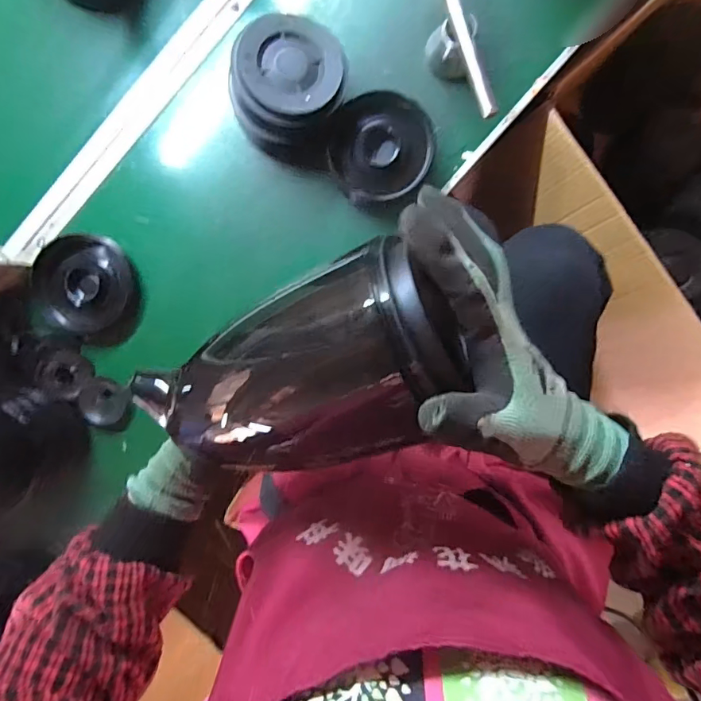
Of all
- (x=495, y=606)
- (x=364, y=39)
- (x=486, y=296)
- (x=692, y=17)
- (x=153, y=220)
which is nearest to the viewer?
(x=486, y=296)

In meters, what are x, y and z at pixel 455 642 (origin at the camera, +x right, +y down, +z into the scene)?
(0.054, 0.147, 0.243)

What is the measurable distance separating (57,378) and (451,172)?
0.547 meters

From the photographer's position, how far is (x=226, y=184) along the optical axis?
58.2cm

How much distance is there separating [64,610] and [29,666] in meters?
0.041

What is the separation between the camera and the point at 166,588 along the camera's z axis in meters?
0.361

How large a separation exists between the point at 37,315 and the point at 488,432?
570 mm

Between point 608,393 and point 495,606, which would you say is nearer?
point 495,606

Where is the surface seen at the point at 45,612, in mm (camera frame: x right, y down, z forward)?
(-210, 179, 338)

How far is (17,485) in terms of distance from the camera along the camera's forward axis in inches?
19.52

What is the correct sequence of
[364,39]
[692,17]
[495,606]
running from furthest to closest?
[692,17], [364,39], [495,606]

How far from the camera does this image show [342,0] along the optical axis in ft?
1.757

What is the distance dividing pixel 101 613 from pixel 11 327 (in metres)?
0.394

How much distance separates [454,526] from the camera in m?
0.364

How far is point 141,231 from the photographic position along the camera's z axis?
23.22 inches

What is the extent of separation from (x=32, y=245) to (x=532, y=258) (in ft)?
1.971

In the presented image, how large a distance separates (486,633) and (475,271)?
7.41 inches

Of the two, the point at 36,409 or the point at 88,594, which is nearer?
the point at 88,594

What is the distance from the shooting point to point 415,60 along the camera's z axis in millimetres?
530

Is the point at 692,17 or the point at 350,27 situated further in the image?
the point at 692,17

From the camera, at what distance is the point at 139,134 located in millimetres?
566

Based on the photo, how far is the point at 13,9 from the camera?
568mm

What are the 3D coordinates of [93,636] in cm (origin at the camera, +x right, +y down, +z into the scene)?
(-17.9, 19.8, 34.1)
